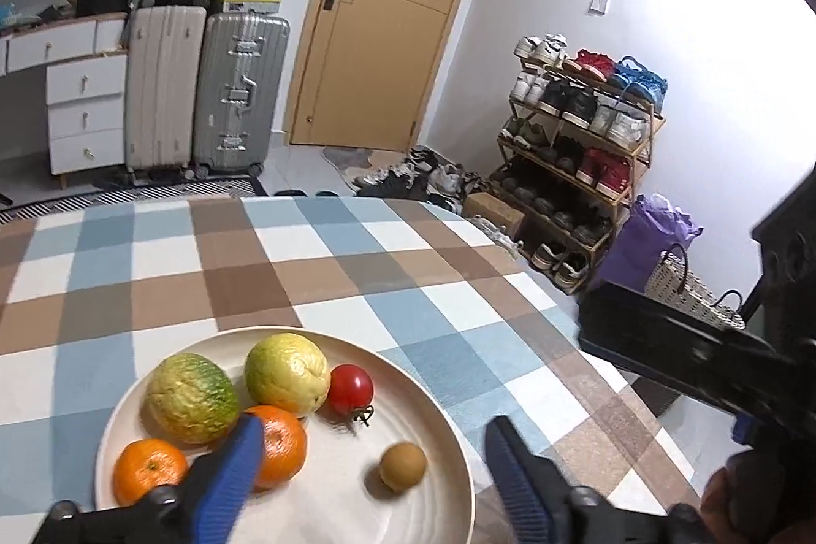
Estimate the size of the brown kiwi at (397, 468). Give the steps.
Real size ≈ 3.0 cm
Edges: (380, 477), (425, 455)
Size in the image = √((425 − 380)² + (477 − 455)²) = 50 px
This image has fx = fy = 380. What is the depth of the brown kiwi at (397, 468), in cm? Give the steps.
Depth = focal length × real size / size in the image = 380 × 3.0 / 50 = 22.8 cm
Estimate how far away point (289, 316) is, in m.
0.329
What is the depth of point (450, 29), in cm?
221.8
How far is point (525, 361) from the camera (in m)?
0.363
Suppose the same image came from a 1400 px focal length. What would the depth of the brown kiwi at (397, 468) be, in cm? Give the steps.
Depth = focal length × real size / size in the image = 1400 × 3.0 / 50 = 84.0 cm
